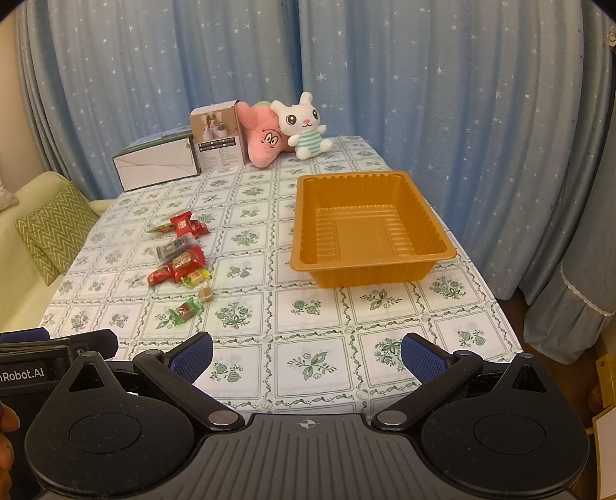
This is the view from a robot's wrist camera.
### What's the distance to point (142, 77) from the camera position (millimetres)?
That's 832 mm.

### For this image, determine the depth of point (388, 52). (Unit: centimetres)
Somewhere near 72.7 cm.

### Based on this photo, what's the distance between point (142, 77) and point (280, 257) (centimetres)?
Around 103.5 cm.

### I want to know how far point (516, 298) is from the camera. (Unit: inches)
It's about 47.4 in away.

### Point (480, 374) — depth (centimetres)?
About 7.5 cm.

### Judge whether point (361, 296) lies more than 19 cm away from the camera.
yes

